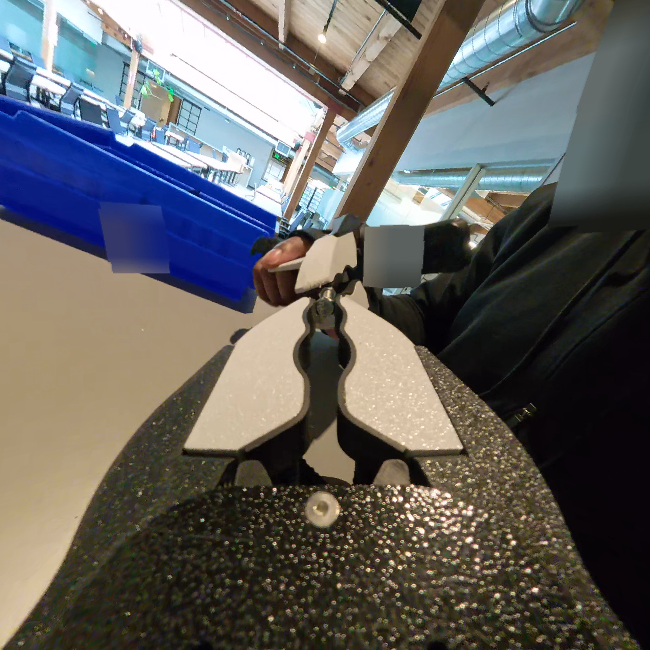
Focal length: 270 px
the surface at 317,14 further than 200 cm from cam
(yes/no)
Yes
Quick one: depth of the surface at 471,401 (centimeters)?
Approx. 7.7 cm
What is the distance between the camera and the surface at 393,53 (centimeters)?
Approx. 365.8 cm
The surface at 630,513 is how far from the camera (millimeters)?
Approx. 188 mm
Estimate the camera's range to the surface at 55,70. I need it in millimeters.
Approx. 4637 mm
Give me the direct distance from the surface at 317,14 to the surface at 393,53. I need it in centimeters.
Approx. 126.1 cm
